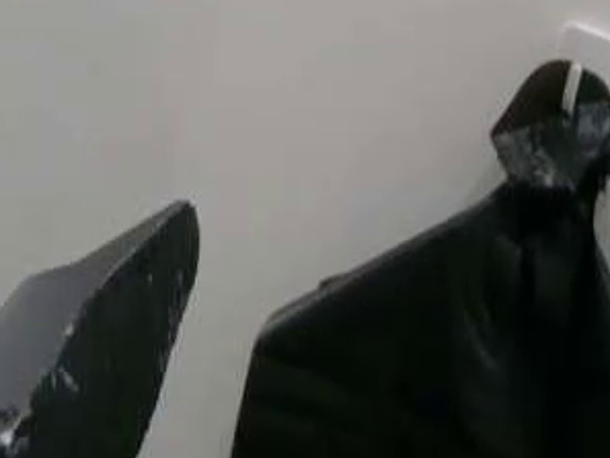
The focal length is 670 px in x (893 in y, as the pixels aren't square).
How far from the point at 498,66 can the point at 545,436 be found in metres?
0.177

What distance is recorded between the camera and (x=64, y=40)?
630 millimetres

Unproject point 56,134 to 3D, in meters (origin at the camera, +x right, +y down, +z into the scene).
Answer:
(-0.215, -0.063, 0.624)

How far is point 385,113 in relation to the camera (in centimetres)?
46.1

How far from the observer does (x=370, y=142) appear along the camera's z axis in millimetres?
465

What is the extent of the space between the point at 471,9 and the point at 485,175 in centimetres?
8.6

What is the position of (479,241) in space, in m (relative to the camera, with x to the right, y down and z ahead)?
(0.107, 0.006, 0.397)

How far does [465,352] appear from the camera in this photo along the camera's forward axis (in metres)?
0.401

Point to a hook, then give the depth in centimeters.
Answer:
(590, 54), 38.8 centimeters

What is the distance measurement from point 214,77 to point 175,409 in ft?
0.643

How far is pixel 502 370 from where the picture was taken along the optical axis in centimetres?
39.1

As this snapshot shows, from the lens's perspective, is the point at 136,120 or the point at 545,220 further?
the point at 136,120

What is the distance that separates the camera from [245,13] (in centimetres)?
53.0

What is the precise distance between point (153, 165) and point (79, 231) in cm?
8.6

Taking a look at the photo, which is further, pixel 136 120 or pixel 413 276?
pixel 136 120

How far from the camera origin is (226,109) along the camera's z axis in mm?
532

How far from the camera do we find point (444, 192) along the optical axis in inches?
17.07
